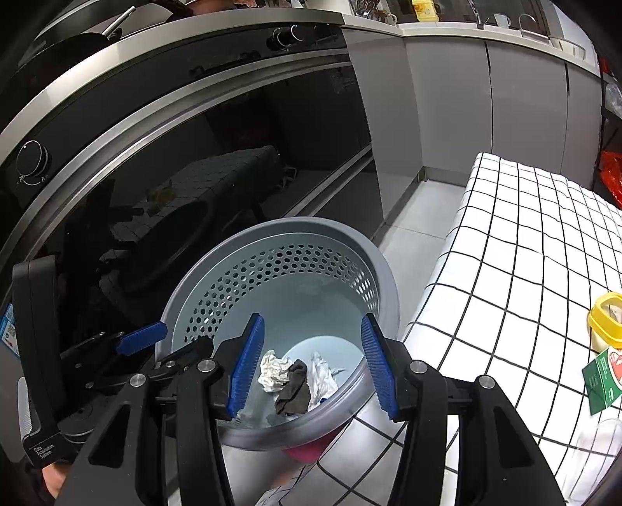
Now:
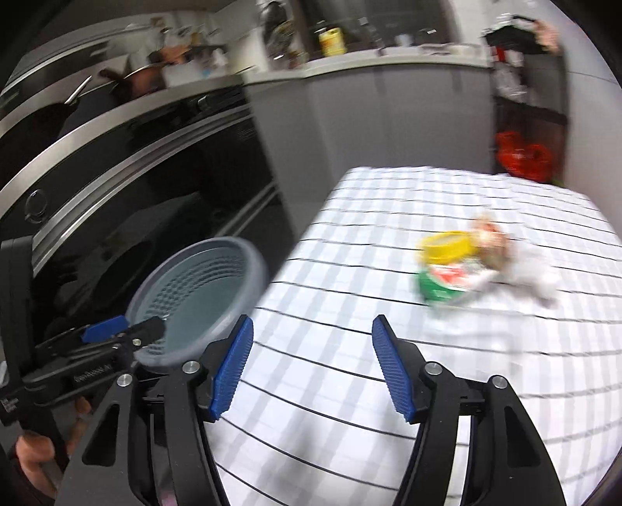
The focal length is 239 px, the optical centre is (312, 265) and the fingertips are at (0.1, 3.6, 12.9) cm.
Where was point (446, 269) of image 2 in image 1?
[620, 358]
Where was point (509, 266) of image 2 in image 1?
out of view
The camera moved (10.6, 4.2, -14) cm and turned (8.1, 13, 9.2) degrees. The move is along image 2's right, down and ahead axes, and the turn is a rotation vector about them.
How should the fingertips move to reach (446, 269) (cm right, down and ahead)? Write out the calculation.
Match in image 1: (620, 358)
Lens distortion: too large to triangulate
Depth ≈ 23.3 cm
Right of the camera ≈ 14.7 cm
Down from the camera ≈ 0.4 cm
Offset = (right, down, depth) - fingertips = (14.7, 0.4, 23.3) - (0.1, 3.6, 12.9) = (14.6, -3.2, 10.4) cm
Between the fingers? no
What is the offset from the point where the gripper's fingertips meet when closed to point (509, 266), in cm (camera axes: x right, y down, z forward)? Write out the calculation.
Match in image 1: out of view, so can't triangulate
Depth ≈ 19.7 cm
Right of the camera ≈ 21.7 cm
Down from the camera ≈ 0.0 cm
Offset = (right, down, depth) - fingertips = (21.7, 0.0, 19.7) - (0.1, 3.6, 12.9) = (21.6, -3.6, 6.8) cm
Between the fingers? no
